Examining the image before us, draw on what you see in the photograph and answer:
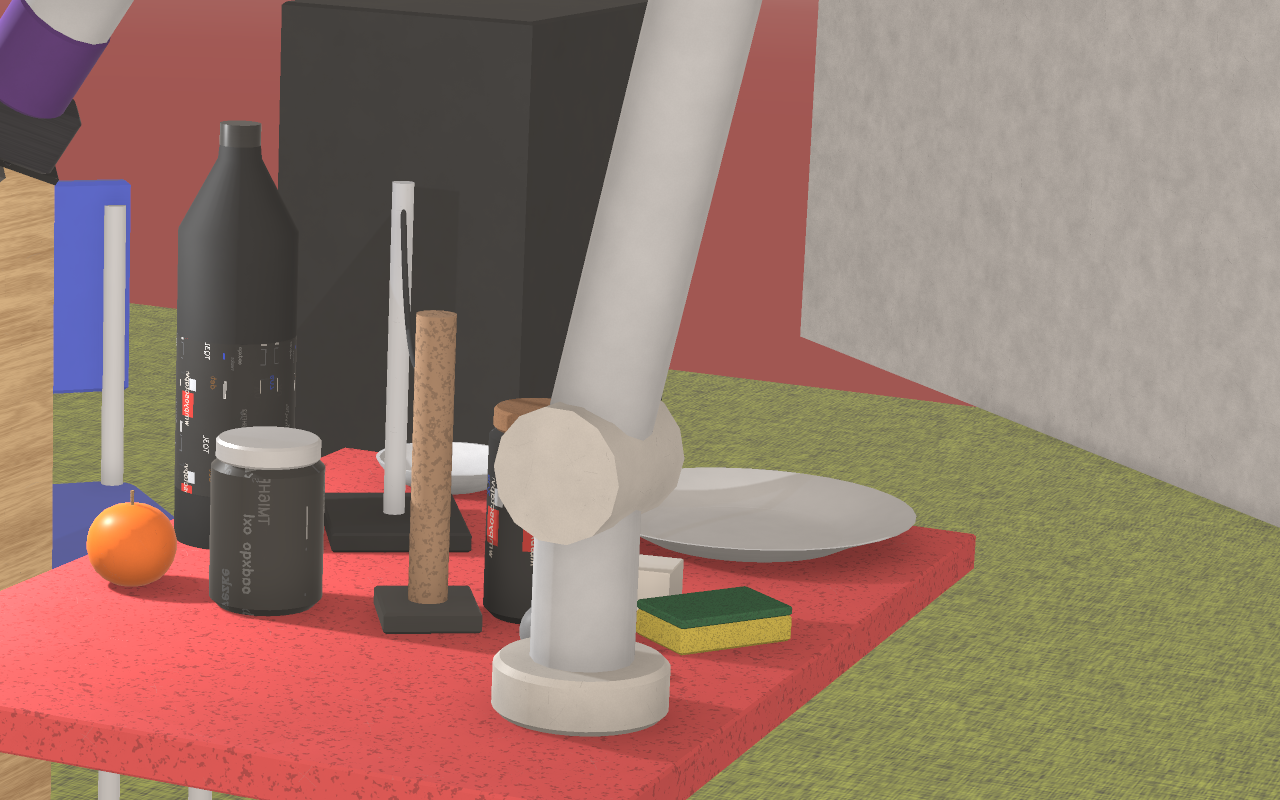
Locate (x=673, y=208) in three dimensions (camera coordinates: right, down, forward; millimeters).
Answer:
(20, -114, 1908)

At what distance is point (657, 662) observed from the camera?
2.010 meters

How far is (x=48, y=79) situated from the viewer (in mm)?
2091

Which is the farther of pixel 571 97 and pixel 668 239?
pixel 571 97

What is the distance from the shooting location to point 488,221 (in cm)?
381.3

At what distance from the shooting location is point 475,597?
7.442 ft

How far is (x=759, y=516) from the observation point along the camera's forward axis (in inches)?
99.20

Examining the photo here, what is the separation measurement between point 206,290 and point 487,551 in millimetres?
301

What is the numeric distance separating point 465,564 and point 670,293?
48.6cm

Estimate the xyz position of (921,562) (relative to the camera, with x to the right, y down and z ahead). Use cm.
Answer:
(21.2, 12.2, 241.8)

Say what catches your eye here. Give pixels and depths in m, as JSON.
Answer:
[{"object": "jar", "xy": [266, 521], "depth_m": 2.178}, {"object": "plate", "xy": [771, 515], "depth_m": 2.525}]

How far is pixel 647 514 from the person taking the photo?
250.3 cm

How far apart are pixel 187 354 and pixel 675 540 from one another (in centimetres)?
39.4

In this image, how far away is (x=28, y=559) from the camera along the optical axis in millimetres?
2816

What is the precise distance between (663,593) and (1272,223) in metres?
4.021

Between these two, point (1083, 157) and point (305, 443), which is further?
point (1083, 157)

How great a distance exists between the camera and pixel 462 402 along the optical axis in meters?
3.868

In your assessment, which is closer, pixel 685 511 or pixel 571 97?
pixel 685 511
